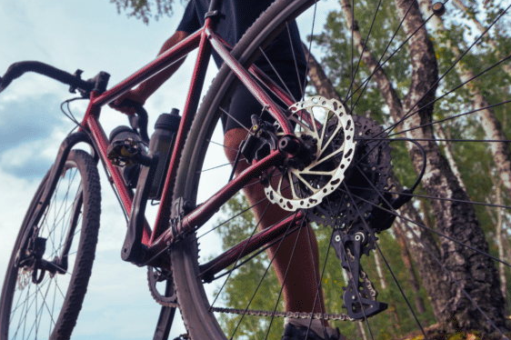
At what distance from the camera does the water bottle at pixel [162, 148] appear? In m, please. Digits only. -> 1.022
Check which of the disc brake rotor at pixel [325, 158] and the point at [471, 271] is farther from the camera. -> point at [471, 271]
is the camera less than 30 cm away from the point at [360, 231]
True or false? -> false
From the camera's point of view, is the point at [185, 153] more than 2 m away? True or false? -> false
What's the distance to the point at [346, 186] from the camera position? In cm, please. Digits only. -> 65.2
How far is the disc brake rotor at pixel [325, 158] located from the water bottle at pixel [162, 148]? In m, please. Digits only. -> 0.431
